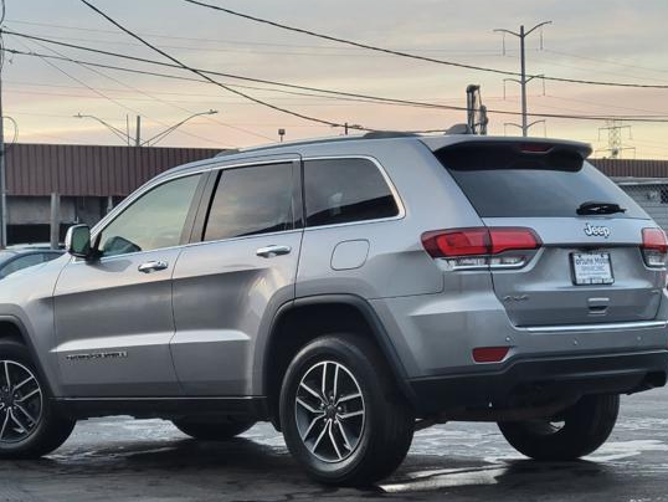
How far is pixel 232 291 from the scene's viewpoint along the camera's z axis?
27.8ft

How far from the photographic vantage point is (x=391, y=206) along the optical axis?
7.94 meters

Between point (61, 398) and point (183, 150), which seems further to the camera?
point (183, 150)

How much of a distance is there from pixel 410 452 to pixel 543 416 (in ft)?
5.08

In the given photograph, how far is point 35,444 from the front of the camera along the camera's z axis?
32.0 ft

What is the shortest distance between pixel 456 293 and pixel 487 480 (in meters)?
1.37

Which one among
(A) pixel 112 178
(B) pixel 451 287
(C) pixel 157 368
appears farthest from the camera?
(A) pixel 112 178

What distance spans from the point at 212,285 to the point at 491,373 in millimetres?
1907

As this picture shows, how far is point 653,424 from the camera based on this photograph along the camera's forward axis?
1127 centimetres

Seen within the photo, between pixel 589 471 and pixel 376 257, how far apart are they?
1.94 metres

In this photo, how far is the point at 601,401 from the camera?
8.99 meters

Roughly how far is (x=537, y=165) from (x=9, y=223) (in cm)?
3978

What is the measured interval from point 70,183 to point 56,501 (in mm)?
39994

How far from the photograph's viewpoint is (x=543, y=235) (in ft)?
25.2

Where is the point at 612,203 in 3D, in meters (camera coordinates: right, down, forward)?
(1.55, -0.27, 8.30)

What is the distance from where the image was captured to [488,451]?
382 inches

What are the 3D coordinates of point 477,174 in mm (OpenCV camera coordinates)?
(768, -409, 7998)

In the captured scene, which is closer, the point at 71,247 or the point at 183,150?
the point at 71,247

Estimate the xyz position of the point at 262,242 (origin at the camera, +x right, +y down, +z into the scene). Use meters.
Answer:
(-0.40, -0.05, 8.44)

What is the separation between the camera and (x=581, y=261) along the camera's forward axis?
7844 mm

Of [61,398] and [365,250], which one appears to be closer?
[365,250]

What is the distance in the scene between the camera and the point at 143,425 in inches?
470

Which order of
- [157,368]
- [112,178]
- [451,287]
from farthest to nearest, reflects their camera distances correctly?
[112,178]
[157,368]
[451,287]
